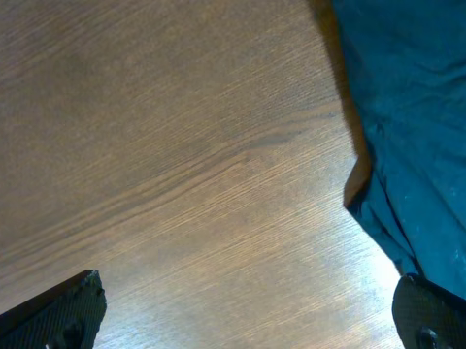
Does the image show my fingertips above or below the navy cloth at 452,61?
below

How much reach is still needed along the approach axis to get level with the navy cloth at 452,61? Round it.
8 inches

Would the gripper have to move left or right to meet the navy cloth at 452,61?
right

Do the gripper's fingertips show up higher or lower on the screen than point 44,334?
higher

